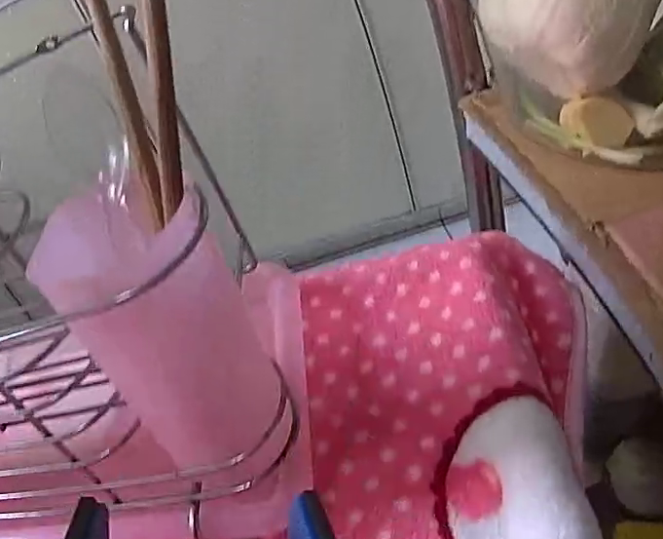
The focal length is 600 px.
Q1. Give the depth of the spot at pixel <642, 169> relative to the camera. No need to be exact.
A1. 0.36 m

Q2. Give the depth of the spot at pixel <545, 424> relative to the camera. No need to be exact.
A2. 0.26 m

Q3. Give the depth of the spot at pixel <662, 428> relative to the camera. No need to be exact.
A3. 0.57 m

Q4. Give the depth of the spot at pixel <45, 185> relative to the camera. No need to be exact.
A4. 0.96 m

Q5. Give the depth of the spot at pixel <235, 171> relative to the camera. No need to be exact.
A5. 1.03 m

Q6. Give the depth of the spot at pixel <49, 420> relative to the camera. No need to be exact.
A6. 0.30 m

